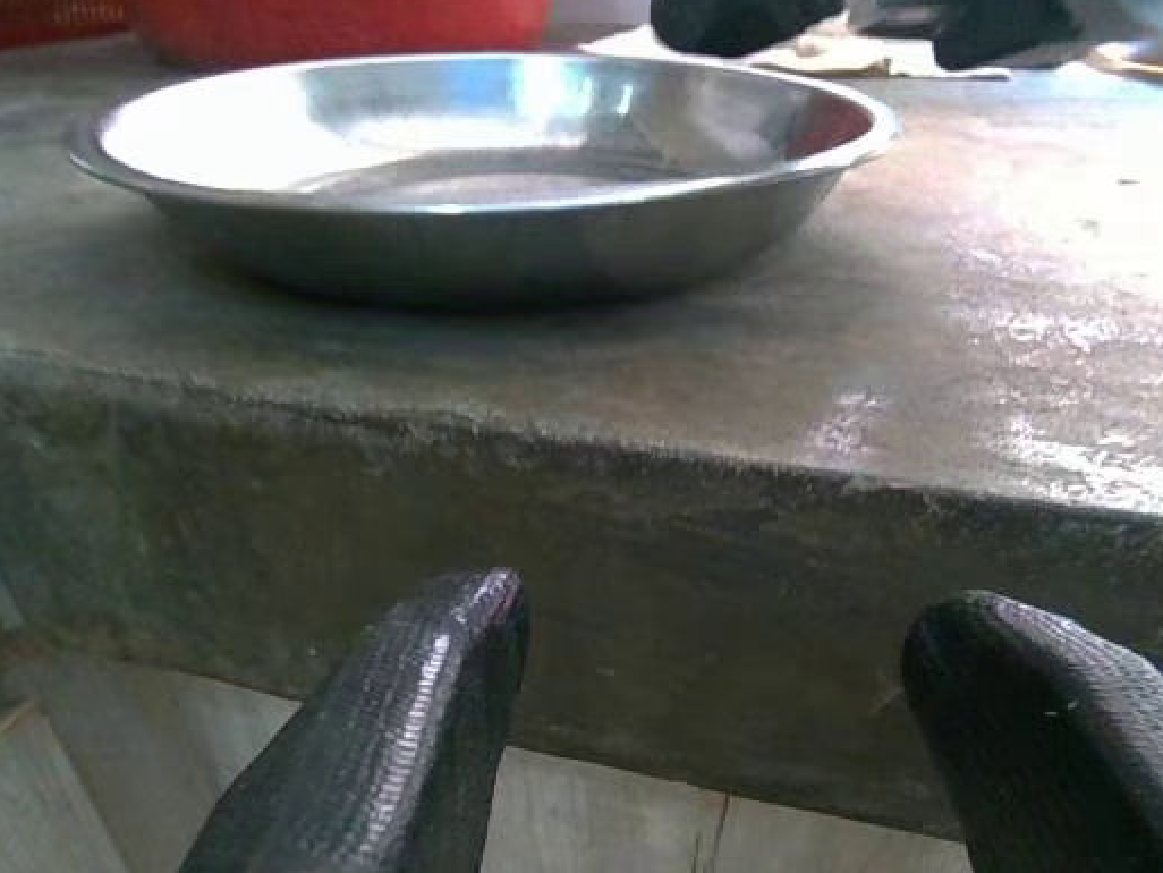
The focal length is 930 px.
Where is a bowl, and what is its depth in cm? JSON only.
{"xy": [427, 180], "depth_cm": 26.4}
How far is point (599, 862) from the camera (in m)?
0.238
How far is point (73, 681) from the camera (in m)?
0.216
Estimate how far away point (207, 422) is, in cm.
16.0
